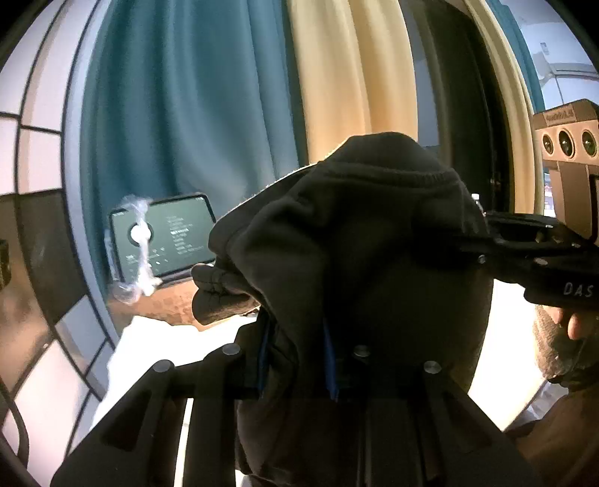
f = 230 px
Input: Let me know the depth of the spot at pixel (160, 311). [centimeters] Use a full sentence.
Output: The camera is separated from the spot at pixel (160, 311) by 37.3 centimeters.
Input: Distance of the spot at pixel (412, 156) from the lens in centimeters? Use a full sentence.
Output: The camera depth at the spot at pixel (412, 156) is 10.1 centimeters.
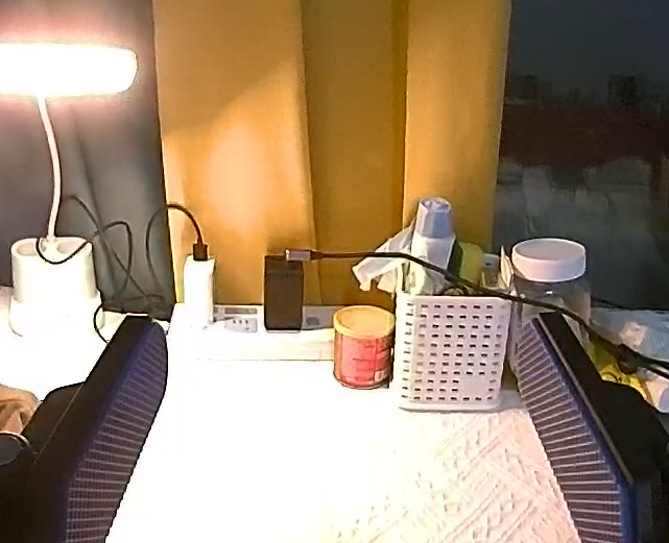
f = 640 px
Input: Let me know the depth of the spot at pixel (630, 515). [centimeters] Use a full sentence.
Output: The camera is separated from the spot at pixel (630, 515) by 7.2 centimeters.
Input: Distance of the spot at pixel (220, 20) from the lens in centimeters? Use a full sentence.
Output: The camera depth at the spot at pixel (220, 20) is 52.9 centimeters.
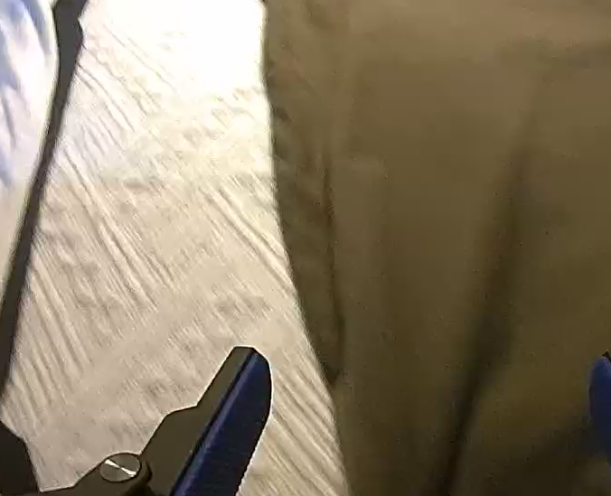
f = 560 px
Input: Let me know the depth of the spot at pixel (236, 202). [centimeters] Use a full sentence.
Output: The camera is separated from the spot at pixel (236, 202) by 20.4 centimeters.
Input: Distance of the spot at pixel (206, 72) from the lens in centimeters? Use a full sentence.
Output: The camera depth at the spot at pixel (206, 72) is 25.2 centimeters.
